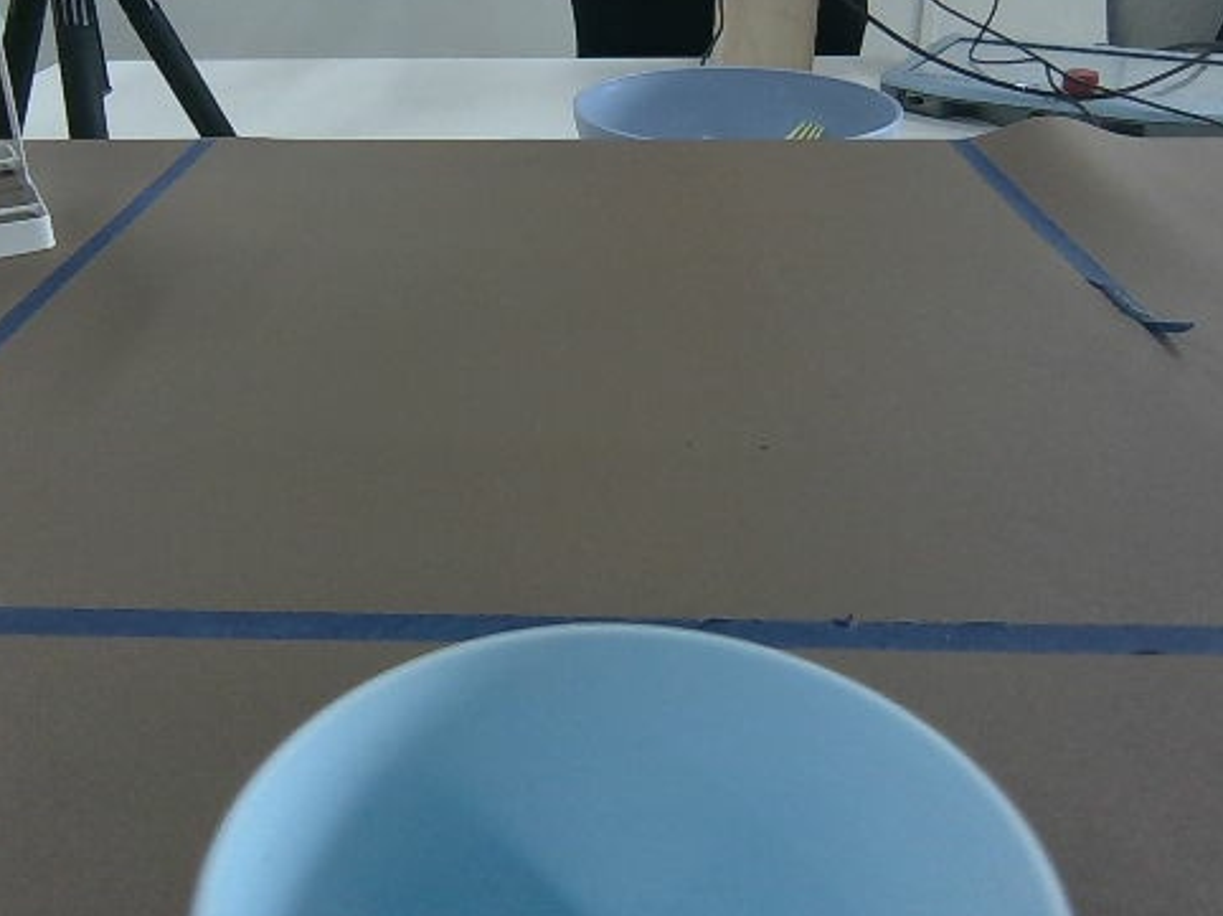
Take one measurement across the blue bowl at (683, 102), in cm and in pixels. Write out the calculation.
Physical span: about 19.4 cm
Edge pixels: (574, 102), (896, 102)
Apparent span = 896 - 574 = 322 px
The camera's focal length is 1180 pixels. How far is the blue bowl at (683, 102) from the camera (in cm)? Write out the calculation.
Distance from the camera = focal length * physical span / apparent span = 1180 * 19.4 / 322 = 71.1 cm
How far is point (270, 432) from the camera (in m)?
0.35
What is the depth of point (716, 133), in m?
0.78
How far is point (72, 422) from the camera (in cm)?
36.0
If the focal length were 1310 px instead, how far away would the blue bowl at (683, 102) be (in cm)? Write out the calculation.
Distance from the camera = focal length * physical span / apparent span = 1310 * 19.4 / 322 = 78.9 cm
